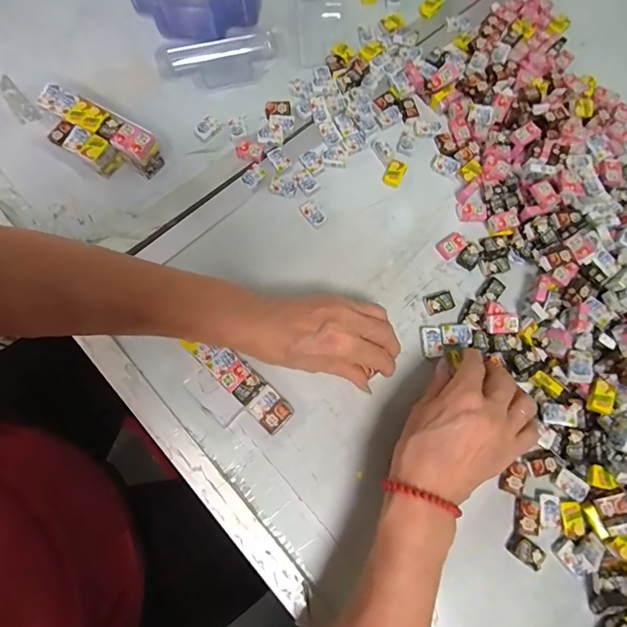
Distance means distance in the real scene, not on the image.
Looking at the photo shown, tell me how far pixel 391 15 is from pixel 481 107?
0.560ft

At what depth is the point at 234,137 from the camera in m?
0.438

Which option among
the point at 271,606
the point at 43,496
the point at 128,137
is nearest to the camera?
the point at 43,496

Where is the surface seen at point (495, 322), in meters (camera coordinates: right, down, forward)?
(0.164, 0.008, 0.379)

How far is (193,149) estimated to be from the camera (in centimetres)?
43.5

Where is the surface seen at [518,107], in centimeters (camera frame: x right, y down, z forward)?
(20.7, -20.9, 42.9)

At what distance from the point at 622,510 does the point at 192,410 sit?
0.358 m

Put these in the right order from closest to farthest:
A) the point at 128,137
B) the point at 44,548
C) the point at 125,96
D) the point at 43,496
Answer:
the point at 44,548
the point at 43,496
the point at 128,137
the point at 125,96

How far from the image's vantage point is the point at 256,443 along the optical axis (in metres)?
0.357

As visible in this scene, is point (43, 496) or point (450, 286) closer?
point (43, 496)

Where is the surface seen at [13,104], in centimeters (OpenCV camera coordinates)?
(-32.0, -22.3, 45.1)

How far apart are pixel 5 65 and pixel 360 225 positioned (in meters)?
0.424

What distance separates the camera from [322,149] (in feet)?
1.420

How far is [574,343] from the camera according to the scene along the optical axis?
0.361 meters

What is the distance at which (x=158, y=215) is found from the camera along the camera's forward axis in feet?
1.356

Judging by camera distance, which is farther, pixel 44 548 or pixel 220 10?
pixel 220 10

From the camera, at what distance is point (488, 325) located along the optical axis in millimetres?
381

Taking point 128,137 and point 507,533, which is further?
point 128,137

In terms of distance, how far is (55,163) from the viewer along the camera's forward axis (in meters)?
0.434

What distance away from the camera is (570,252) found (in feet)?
1.253

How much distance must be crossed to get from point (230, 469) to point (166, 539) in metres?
0.167

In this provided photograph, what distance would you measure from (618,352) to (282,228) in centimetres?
31.4

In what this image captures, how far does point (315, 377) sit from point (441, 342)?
117mm
